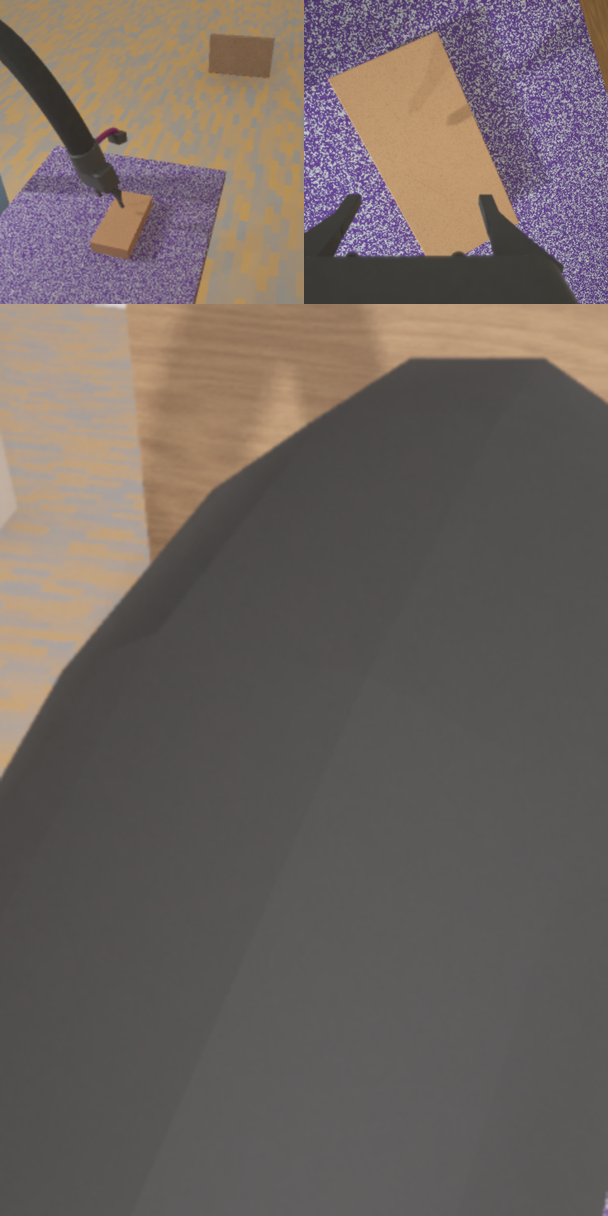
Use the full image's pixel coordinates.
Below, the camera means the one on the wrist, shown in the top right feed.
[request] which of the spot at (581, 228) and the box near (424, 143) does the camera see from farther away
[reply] The spot at (581, 228) is deeper.
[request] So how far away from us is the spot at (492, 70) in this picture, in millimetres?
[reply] The depth is 221 mm.
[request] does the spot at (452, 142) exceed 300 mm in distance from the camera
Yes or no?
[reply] no
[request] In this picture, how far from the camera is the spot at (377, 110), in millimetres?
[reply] Maybe 170 mm.
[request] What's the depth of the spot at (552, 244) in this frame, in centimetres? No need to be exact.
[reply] I'd estimate 27 cm.
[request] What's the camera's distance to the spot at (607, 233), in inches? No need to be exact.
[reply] 11 in.
